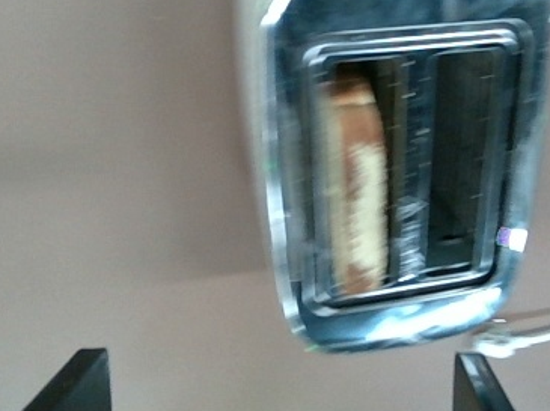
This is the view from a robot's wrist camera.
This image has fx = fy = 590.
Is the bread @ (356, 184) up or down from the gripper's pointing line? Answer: up
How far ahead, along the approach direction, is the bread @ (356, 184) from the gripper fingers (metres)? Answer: roughly 0.104 metres
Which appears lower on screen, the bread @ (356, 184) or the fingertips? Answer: the fingertips
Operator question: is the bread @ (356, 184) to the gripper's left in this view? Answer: no
